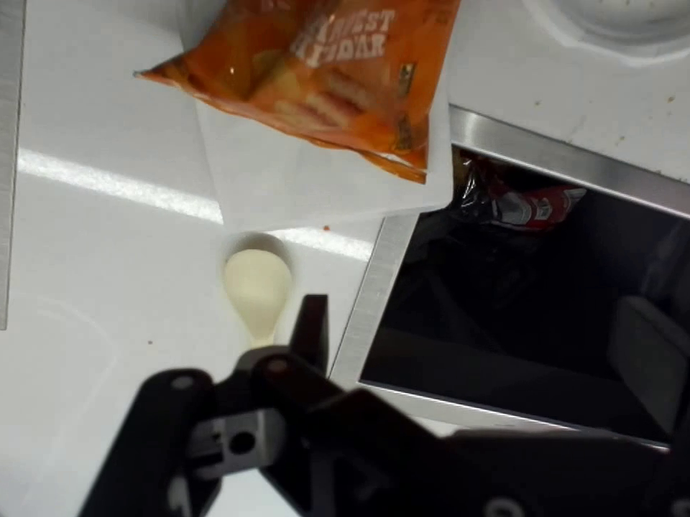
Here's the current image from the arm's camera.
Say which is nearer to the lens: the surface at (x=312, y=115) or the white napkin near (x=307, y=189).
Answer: The surface at (x=312, y=115).
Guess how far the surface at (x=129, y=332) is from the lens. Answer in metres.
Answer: 0.309 metres.
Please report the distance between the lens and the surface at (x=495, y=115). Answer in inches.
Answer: 10.5 inches.
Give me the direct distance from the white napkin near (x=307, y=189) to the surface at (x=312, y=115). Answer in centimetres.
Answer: 6.8 centimetres.
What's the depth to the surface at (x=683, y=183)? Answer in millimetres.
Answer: 283 millimetres.
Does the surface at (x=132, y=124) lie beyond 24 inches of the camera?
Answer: No.
